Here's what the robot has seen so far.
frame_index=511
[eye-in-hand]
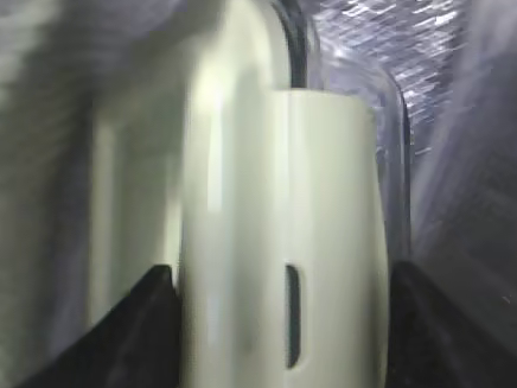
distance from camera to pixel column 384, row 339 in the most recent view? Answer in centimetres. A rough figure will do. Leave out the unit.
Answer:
11
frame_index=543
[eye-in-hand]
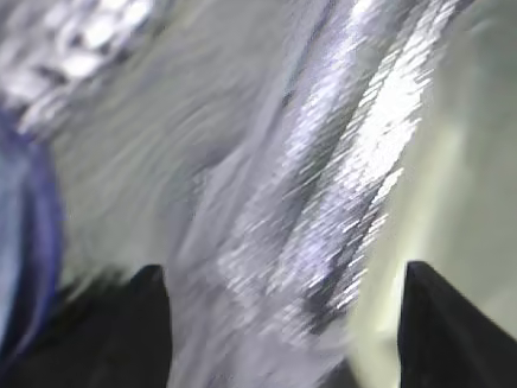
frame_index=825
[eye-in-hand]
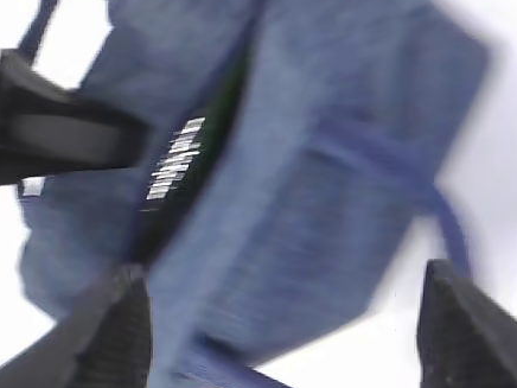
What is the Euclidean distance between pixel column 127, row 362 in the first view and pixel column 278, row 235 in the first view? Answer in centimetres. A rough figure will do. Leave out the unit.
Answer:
3
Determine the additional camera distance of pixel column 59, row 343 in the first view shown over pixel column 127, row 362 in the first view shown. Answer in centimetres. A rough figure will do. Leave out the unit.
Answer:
9
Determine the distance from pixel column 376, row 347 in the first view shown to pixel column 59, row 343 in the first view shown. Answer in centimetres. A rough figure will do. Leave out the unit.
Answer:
11
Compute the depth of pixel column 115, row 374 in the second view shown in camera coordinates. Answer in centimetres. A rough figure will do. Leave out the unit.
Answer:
9
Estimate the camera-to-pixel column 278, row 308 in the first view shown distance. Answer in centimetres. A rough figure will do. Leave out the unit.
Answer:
9
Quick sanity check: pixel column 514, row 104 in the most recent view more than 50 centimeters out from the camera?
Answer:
No.
